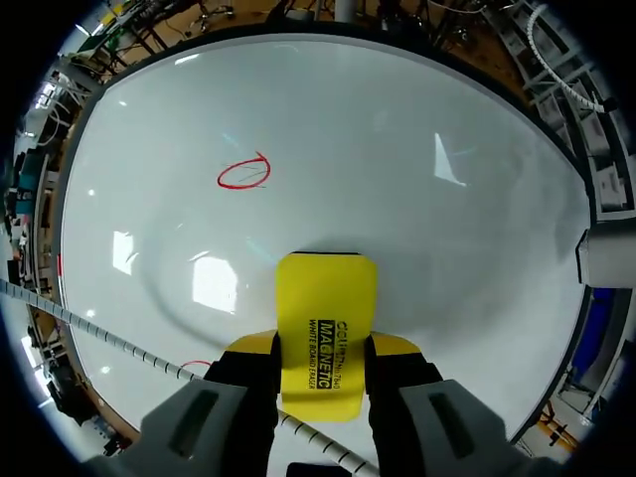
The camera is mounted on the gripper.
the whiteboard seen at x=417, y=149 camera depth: 12.2 cm.
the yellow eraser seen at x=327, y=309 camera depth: 9.0 cm.
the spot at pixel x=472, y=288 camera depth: 12.3 cm.
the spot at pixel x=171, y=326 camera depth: 12.7 cm.
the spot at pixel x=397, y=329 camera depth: 12.4 cm.
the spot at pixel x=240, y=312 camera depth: 12.6 cm.
